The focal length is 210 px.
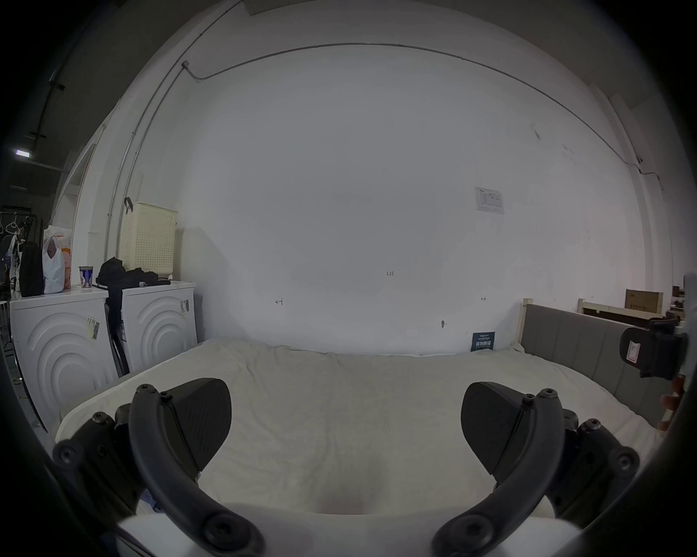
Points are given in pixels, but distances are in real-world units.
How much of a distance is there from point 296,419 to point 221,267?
43.84 inches

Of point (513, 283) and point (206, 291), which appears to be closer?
point (513, 283)

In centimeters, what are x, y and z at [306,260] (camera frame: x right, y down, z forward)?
(-24.3, -11.3, 118.3)

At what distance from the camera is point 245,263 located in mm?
1213

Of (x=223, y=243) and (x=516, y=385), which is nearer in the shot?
(x=516, y=385)

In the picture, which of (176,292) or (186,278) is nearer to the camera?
(176,292)

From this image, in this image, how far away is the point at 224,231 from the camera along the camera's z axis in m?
1.220

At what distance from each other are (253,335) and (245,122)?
160.8 centimetres

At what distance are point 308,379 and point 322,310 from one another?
0.460 meters

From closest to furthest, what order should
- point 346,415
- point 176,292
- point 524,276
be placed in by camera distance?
point 346,415 → point 176,292 → point 524,276

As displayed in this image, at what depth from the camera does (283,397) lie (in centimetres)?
62.7

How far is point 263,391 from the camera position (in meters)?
0.643

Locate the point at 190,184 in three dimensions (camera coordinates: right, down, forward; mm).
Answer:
(-1275, -770, 1233)

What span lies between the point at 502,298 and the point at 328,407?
1.221m

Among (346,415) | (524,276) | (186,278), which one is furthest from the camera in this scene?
(186,278)

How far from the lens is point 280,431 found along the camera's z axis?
1.496 feet

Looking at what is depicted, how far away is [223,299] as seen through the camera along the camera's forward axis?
123.1 cm

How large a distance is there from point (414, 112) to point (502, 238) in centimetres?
105.6

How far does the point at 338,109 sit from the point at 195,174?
47.94 inches

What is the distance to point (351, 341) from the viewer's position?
3.849 ft

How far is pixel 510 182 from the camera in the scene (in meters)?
1.069

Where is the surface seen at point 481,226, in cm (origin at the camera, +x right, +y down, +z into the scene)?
(83.8, -33.6, 110.3)

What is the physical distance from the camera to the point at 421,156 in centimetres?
111.2
